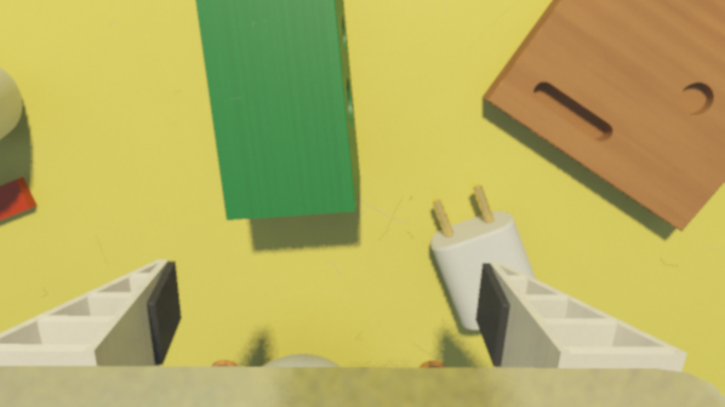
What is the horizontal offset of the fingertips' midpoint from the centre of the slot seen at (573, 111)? 10cm.
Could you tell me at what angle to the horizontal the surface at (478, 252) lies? 0 degrees.
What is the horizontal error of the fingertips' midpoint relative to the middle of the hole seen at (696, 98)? 15cm.
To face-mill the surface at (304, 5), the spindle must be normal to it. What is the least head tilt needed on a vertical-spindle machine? 0 degrees.
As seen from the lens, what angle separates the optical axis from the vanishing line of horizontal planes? 74 degrees.
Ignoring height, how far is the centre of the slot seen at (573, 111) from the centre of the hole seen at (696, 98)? 5cm.
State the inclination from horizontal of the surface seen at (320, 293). 0 degrees.
